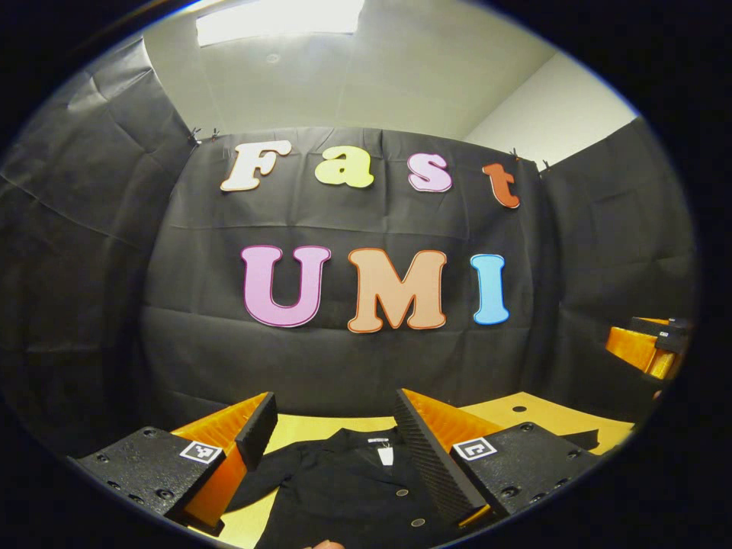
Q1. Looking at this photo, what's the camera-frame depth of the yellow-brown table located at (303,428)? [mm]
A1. The depth is 525 millimetres.

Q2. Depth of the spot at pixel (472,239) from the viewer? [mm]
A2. Maybe 817 millimetres.

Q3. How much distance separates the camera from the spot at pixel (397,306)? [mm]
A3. Somewhere near 723 millimetres.

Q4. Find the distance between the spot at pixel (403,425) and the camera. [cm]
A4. Looks like 11.5 centimetres.

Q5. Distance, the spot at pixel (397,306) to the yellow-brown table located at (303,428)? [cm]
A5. Just about 49.4 centimetres.

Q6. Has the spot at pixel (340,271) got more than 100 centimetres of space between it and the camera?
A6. no

